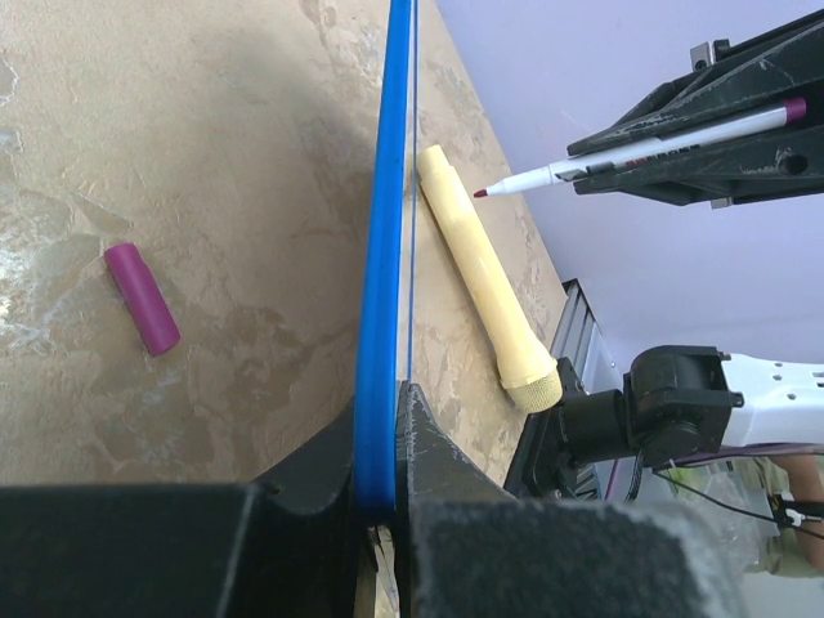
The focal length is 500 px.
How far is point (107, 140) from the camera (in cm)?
19.8
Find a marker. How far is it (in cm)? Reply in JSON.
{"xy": [751, 122], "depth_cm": 19.8}
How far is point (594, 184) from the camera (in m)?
0.219
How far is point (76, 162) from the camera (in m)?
0.185
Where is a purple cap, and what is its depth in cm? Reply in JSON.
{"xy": [152, 318], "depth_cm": 18.2}
